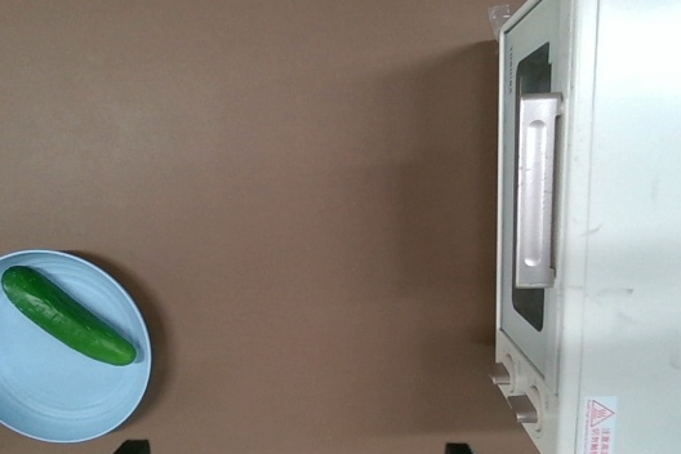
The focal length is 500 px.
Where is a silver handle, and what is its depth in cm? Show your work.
Location: (541, 110)
Edges: (532, 287), (541, 95)
Apparent size = sqrt((541 - 532)^2 + (287 - 95)^2) = 192 px
Actual size: about 13.2 cm
Distance from the camera = focal length * actual size / apparent size = 500 * 13.2 / 192 = 34.4 cm
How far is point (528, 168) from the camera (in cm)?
34.0
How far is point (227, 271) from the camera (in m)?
0.558
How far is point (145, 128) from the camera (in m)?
0.529
